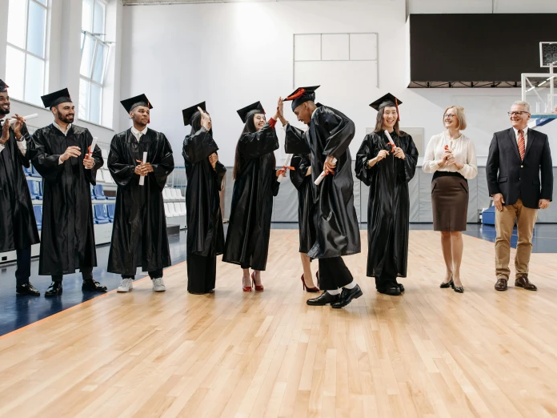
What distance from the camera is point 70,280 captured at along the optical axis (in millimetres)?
4549

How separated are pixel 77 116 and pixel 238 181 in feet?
33.6

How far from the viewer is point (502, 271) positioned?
4.15m

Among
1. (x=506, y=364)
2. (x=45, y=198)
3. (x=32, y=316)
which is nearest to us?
(x=506, y=364)

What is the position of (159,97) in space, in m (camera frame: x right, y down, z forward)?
(-3.94, -3.70, 15.45)

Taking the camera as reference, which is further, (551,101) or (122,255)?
(551,101)

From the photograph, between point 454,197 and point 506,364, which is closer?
point 506,364

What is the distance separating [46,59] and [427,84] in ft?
35.7

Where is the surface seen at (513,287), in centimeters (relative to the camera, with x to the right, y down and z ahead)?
(211, 71, 426)

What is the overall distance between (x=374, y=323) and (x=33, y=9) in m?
11.7

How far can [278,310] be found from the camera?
3.40 m

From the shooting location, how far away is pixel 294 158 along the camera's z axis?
418 centimetres

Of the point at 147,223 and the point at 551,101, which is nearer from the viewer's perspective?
the point at 147,223

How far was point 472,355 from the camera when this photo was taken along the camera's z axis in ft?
7.78

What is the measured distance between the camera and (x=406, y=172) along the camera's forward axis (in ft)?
12.9

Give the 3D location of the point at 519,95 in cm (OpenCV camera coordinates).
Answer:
(758, -356, 1491)

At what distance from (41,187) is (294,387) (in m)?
7.18

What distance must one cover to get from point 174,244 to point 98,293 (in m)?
4.28

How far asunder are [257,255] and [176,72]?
507 inches

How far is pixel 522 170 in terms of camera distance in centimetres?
411

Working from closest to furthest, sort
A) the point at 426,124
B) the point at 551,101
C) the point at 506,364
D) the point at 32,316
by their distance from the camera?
the point at 506,364
the point at 32,316
the point at 551,101
the point at 426,124

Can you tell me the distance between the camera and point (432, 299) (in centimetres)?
377

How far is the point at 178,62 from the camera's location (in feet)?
50.6
